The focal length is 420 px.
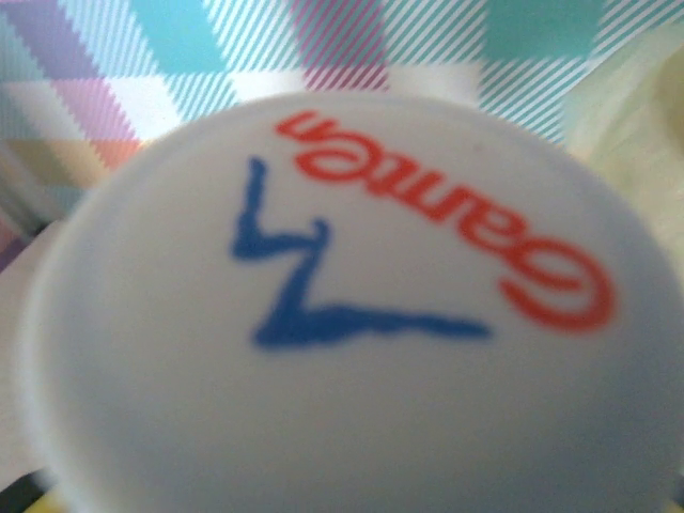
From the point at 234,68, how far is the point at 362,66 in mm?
141

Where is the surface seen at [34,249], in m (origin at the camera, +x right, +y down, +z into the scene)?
(-0.517, -0.014, 0.711)

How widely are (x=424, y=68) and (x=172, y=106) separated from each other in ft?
0.997

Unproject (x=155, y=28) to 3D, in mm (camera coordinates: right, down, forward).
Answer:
(-190, -241, 436)

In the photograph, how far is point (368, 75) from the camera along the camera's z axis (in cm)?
41.3

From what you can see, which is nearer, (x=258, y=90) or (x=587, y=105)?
(x=587, y=105)

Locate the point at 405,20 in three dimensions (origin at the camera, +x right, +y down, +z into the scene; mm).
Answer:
(60, -208, 366)

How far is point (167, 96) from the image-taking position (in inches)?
19.62

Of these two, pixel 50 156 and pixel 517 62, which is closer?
pixel 517 62

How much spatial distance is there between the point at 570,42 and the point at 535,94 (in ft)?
0.161

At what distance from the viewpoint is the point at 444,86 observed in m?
0.400

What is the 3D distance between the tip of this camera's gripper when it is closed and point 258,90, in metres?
0.435

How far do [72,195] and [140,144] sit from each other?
0.227 meters

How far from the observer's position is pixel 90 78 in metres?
0.509

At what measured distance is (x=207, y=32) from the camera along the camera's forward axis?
1.393 ft

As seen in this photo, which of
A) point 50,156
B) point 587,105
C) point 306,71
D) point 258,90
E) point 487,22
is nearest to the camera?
point 487,22

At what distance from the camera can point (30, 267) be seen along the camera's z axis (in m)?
0.681

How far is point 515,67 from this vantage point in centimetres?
37.1

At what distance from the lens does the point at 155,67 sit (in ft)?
1.549

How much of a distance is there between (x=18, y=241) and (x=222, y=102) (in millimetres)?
562

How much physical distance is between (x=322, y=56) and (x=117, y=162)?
1.221 feet

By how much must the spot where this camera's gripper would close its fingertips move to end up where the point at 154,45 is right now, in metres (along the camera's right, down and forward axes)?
(-0.200, -0.266, 0.359)

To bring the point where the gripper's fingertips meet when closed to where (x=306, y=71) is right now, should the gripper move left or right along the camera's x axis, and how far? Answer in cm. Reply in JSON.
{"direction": "left", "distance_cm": 3.3}

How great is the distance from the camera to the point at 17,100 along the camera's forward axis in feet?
1.874

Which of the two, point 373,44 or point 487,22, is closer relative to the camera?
point 487,22

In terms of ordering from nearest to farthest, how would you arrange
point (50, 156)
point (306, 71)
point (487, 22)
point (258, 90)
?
1. point (487, 22)
2. point (306, 71)
3. point (258, 90)
4. point (50, 156)
